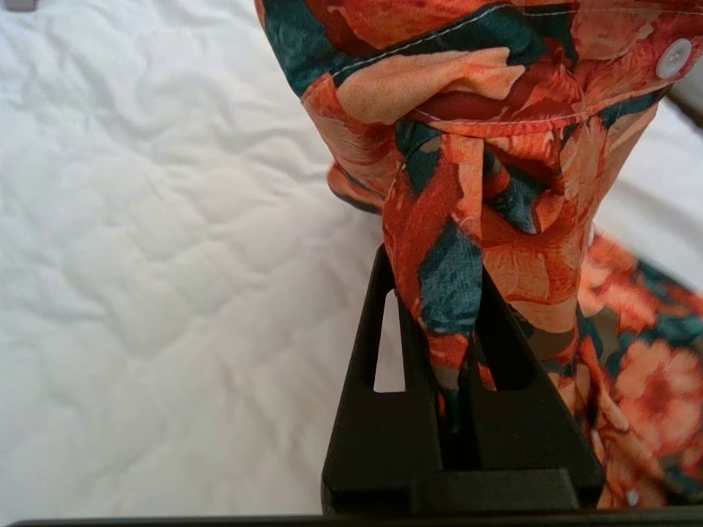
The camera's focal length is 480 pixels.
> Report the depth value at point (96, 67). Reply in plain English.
21.1 inches.
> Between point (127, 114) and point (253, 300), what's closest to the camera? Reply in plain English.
Closer: point (253, 300)
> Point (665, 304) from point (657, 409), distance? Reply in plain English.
My estimate is 4.1 inches.
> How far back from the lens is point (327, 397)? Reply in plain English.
Estimated at 16.0 inches.
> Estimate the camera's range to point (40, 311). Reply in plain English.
It's about 16.9 inches away.
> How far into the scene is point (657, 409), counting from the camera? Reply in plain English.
Approximately 16.5 inches.
